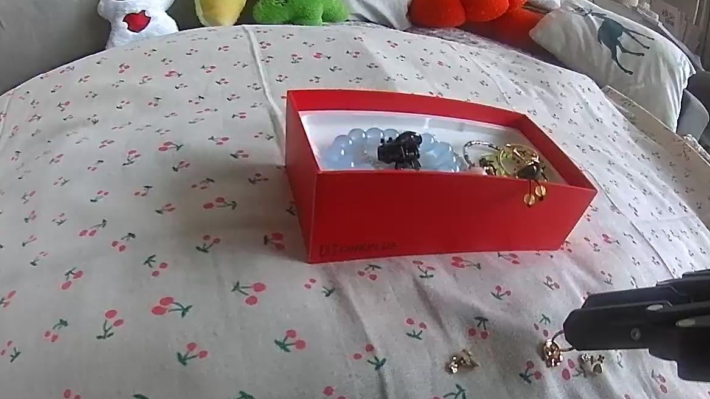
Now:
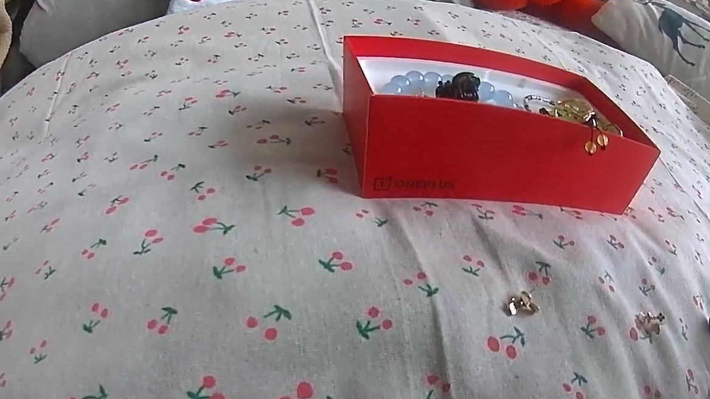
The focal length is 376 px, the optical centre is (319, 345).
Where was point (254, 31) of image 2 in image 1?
[194, 70]
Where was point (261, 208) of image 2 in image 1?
[214, 285]
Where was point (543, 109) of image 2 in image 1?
[483, 158]
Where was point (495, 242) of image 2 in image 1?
[436, 302]
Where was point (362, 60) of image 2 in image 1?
[305, 119]
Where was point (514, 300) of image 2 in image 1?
[455, 359]
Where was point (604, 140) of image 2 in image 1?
[542, 191]
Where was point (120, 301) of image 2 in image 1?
[90, 388]
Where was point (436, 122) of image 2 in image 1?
[380, 195]
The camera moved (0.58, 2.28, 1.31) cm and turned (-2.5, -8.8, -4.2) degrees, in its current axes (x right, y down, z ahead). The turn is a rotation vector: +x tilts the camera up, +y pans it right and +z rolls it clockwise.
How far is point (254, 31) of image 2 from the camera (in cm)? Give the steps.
Same point in image 1: (194, 70)
Lens distortion: too large to triangulate
Estimated depth ≈ 27.7 cm
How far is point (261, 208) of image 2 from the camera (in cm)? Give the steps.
Same point in image 1: (214, 285)
Lens distortion: too large to triangulate
Estimated depth ≈ 15.7 cm
